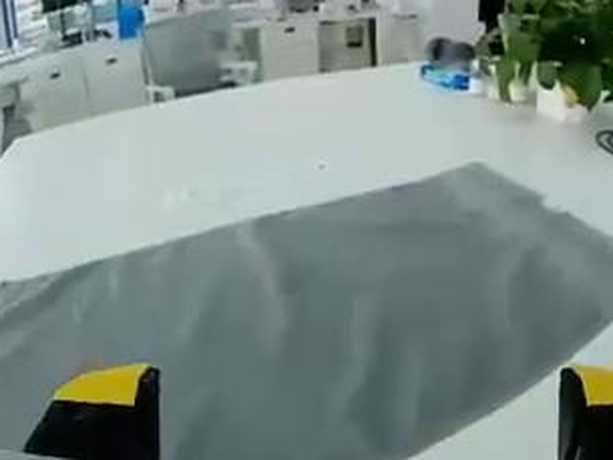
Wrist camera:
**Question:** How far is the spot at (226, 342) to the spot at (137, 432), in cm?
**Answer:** 29.2 cm

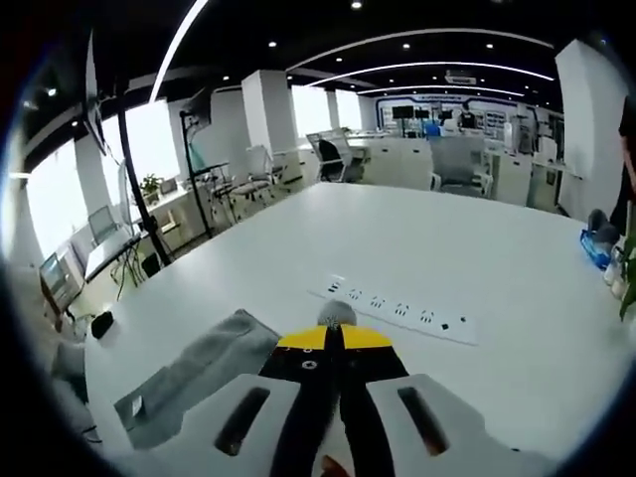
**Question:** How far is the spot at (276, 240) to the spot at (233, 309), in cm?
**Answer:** 24.7 cm

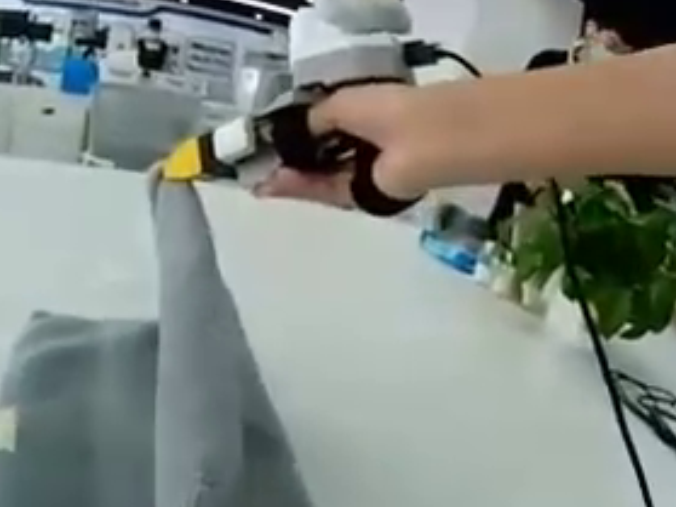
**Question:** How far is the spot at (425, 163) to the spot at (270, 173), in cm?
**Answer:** 10.6 cm

